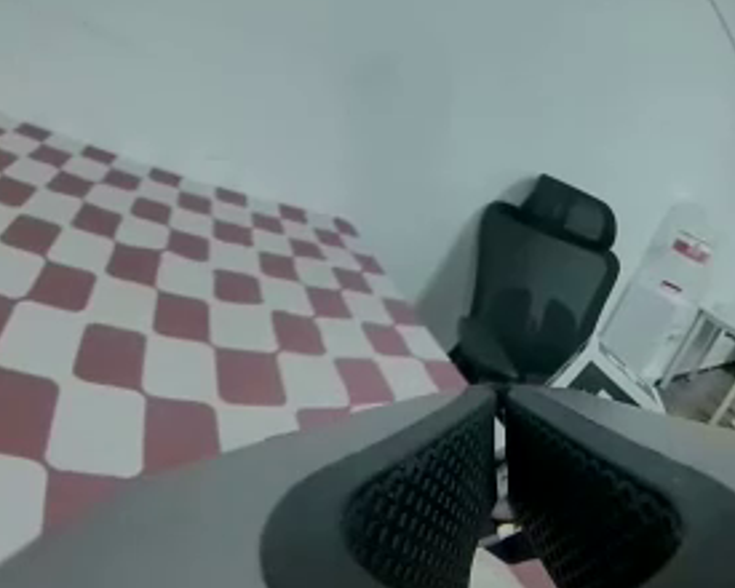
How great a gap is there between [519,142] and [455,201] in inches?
10.27

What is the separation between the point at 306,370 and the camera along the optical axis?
1.631 ft

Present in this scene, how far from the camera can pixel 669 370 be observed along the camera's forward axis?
2.340 metres

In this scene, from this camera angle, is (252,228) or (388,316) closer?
(388,316)

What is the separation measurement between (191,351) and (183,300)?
9.0 cm

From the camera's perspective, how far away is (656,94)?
3.592ft

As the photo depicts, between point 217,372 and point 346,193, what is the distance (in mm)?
627

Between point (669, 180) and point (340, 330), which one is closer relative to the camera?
point (340, 330)

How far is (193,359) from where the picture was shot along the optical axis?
0.441 m

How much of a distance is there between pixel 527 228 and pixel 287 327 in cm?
81.0

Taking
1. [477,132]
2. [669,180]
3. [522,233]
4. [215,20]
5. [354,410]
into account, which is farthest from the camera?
[669,180]

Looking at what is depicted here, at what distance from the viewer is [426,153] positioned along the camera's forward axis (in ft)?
3.197

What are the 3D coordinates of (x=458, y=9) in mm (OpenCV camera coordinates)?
(180, -663, 777)

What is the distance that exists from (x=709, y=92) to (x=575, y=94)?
2.924 ft

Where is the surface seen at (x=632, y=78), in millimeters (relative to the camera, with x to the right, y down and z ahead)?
(877, -712, 1027)

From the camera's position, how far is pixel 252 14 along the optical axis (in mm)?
683

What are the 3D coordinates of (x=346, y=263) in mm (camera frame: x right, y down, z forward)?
(-42, -58, 799)

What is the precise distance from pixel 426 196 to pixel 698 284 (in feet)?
4.710

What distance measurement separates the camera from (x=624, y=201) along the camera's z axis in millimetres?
1341

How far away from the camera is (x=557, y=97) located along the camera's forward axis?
3.243 feet

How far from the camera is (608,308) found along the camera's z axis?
171.9cm

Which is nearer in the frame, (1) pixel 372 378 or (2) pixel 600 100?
(1) pixel 372 378

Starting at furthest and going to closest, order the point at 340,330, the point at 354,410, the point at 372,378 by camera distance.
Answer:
the point at 340,330 > the point at 372,378 > the point at 354,410
